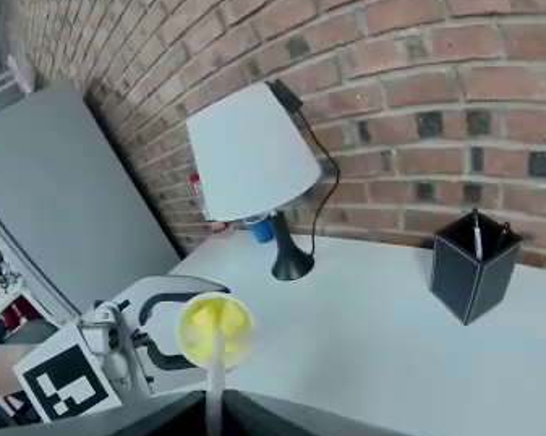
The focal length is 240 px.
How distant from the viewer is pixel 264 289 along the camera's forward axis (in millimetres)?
512

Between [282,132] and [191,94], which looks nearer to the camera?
[282,132]

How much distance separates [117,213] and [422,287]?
0.961 m

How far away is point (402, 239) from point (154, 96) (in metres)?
0.734

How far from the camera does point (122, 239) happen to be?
0.836 metres

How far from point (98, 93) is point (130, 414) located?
108.6 centimetres

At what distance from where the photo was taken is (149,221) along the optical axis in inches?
36.92

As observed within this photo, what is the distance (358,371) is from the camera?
11.89 inches

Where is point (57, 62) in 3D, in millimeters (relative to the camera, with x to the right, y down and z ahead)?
(-878, -753, 769)

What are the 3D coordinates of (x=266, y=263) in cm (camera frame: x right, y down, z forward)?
(-1.4, 10.9, 59.2)

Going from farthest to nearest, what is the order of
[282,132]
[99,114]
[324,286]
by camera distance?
[99,114]
[324,286]
[282,132]

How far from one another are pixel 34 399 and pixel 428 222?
0.610m

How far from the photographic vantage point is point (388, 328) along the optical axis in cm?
34.9

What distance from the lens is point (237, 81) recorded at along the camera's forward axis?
0.511 metres

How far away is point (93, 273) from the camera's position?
731mm

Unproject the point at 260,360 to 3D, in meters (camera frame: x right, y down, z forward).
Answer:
(-0.013, 0.231, 0.360)

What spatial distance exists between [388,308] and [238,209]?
28.8 cm

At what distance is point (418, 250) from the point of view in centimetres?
47.3

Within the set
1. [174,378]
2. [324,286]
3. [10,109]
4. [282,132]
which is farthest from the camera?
[10,109]

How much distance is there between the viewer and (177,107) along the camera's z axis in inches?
24.96

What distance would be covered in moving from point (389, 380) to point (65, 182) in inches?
40.15

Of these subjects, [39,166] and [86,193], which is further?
[86,193]

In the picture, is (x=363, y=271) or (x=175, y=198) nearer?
(x=363, y=271)
